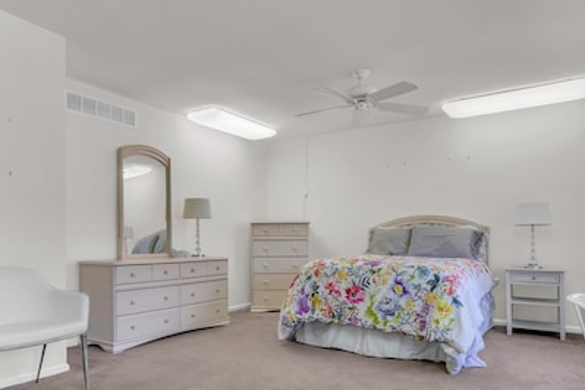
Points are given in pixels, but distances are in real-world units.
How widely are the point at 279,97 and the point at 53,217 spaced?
2.65m

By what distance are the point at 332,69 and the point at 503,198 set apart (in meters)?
2.65

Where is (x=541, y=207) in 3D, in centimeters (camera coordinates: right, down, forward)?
(251, 15, 499)

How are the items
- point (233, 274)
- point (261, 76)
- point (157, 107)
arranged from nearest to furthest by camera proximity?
point (261, 76)
point (157, 107)
point (233, 274)

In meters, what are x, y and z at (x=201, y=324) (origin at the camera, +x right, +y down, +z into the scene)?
(-0.99, 1.42, 4.97)

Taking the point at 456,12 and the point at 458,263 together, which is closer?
the point at 456,12

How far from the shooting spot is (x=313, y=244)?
6820 mm

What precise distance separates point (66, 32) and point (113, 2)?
65cm

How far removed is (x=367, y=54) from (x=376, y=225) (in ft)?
9.16

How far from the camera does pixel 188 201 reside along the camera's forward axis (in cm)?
546

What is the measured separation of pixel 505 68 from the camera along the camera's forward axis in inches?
174

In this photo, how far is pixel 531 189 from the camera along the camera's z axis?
543 centimetres

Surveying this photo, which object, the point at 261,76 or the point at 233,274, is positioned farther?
the point at 233,274

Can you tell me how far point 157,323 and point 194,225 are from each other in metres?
1.71

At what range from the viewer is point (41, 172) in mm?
3356

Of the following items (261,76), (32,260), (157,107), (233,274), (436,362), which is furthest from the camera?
(233,274)

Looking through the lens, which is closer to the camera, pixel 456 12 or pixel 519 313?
pixel 456 12

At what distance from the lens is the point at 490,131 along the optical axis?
5.73 metres

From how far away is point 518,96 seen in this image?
5005 mm

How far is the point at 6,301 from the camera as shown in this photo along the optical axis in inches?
115

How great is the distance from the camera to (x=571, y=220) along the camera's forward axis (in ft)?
17.0

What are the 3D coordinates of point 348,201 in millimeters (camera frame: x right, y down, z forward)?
(752, 111, 6601)

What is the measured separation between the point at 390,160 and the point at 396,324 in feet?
9.70
